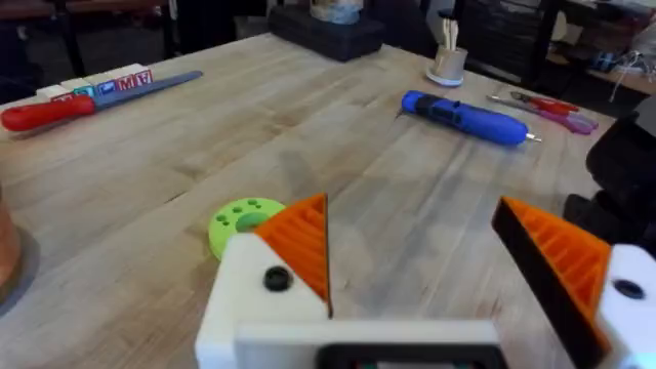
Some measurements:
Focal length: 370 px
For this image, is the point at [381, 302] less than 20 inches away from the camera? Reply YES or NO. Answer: YES.
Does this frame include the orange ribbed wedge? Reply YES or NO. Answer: YES.
